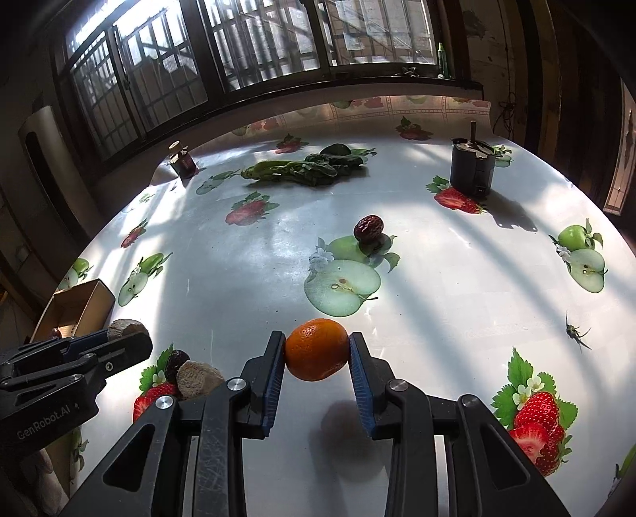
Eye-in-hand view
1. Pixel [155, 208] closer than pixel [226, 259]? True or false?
False.
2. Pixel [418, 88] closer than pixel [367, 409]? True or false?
False.
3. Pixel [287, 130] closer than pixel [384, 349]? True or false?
False.
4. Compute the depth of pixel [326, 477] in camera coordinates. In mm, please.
99 mm.
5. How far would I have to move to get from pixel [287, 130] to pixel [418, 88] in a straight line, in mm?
813 mm.
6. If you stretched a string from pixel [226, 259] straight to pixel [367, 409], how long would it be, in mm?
211 mm.
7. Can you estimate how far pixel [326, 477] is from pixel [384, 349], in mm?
87 mm.
